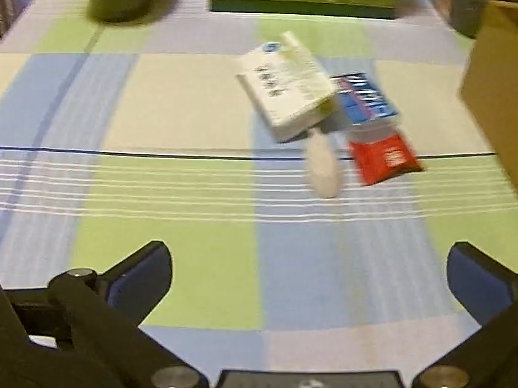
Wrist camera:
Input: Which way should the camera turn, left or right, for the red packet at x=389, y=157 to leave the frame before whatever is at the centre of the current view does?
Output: left
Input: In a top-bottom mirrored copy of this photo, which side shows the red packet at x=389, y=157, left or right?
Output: right
